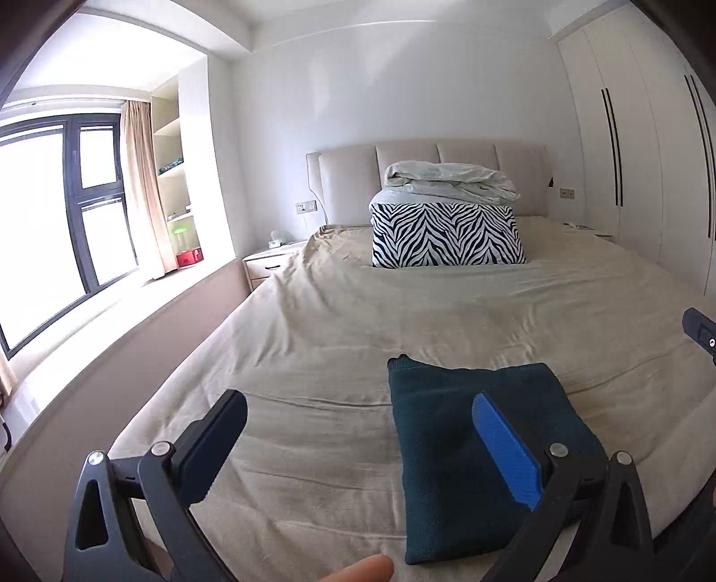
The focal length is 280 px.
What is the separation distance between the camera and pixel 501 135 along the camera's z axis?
169.7 cm

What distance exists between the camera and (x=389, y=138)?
1.93m

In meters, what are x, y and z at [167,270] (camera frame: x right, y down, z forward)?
(-1.961, -0.406, 2.306)

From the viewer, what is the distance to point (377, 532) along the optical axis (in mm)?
219

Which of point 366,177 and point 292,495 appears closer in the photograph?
point 292,495

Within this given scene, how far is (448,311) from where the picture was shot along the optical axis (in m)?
0.64

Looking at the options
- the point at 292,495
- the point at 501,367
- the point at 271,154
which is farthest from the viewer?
the point at 271,154

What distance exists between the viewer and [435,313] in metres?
0.64

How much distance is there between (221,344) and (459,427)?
578mm

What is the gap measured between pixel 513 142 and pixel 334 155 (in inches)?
58.06

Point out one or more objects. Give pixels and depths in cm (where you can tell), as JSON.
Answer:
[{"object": "dark teal garment", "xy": [470, 452], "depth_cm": 24.8}, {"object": "padded headboard", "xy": [345, 179], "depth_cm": 192.3}, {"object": "beige bed sheet", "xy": [336, 340], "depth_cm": 58.4}, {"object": "folded white duvet", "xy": [448, 179], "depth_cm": 108.4}, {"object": "nightstand", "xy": [269, 264]}, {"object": "zebra-print cushion", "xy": [445, 235], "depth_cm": 98.9}]

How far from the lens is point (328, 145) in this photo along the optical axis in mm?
2076

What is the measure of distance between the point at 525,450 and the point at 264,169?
108.00 inches

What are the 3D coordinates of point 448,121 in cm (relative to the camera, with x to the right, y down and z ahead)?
(72.7, -152.7, 175.7)

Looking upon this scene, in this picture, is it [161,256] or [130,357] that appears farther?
[161,256]

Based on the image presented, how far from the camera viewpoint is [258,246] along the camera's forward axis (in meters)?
2.43

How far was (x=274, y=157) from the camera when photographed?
86.40 inches

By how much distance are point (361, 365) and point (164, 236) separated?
8.826 ft
